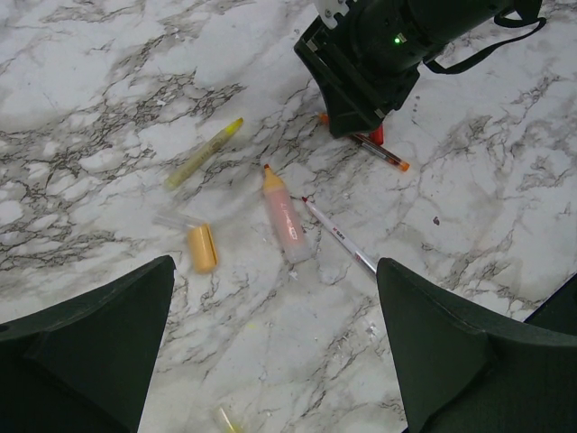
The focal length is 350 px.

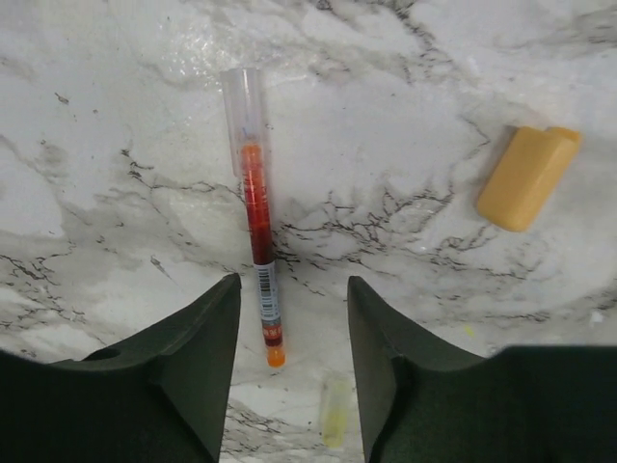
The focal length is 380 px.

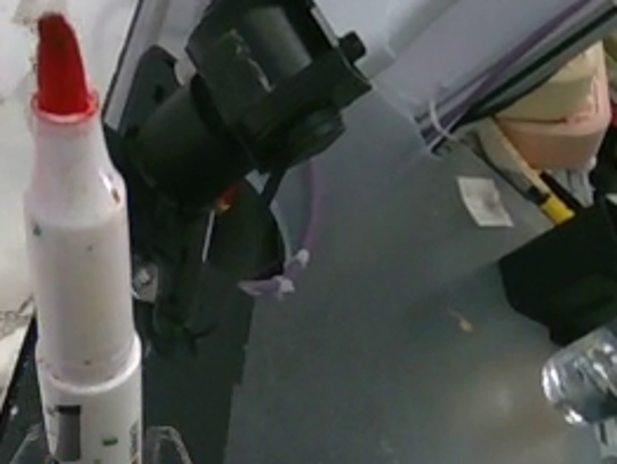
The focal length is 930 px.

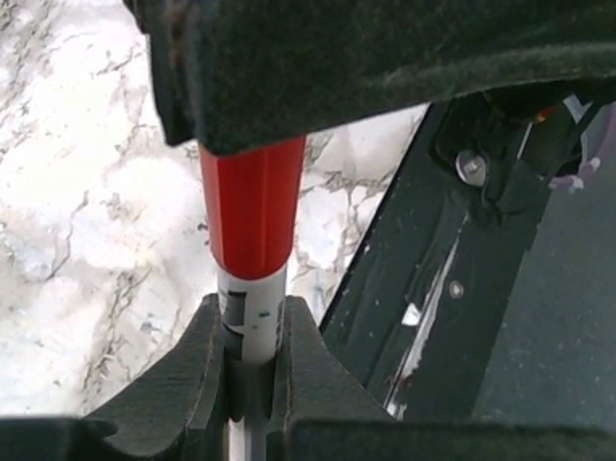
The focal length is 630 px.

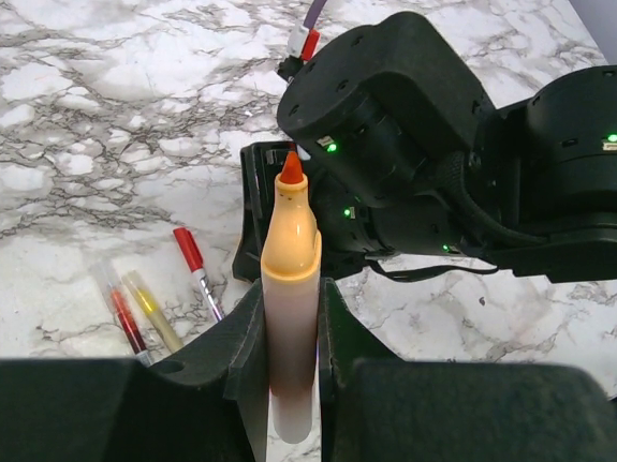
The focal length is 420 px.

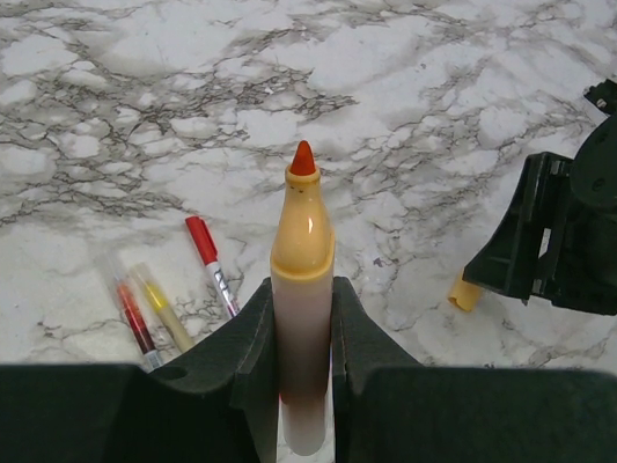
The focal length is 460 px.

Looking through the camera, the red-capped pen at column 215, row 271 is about 364 mm away.
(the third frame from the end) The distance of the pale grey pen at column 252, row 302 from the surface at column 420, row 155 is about 396 mm.
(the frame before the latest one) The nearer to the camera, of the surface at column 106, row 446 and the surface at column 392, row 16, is the surface at column 106, row 446.
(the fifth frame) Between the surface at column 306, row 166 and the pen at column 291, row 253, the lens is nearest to the pen at column 291, row 253.
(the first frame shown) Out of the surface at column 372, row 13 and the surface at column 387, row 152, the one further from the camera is the surface at column 387, row 152.
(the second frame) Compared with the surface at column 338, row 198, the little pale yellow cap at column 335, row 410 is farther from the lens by 41 mm.
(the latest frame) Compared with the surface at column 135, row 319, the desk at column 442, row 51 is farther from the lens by 183 mm.
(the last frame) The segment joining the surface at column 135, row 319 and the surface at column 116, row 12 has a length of 295 mm.
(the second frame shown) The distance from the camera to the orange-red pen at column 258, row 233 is 170 mm.
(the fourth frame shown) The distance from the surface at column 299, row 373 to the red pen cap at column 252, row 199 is 34 mm.
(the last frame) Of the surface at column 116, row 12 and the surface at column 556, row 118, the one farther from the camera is the surface at column 556, row 118.
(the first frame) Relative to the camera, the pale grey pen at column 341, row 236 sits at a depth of 356 mm.
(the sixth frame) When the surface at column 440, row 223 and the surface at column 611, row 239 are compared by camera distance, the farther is the surface at column 440, row 223.
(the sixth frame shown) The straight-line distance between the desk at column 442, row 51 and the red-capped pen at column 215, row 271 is 368 mm.
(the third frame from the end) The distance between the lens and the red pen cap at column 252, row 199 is 74 mm.
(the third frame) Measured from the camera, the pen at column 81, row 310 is 83 mm away.
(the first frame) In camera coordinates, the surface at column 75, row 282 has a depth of 306 mm.
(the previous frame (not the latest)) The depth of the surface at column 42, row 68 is 406 mm.
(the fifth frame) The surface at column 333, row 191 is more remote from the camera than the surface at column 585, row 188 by 108 mm.
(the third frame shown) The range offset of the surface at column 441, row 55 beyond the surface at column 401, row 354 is 185 mm.
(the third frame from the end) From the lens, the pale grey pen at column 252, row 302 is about 93 mm away.
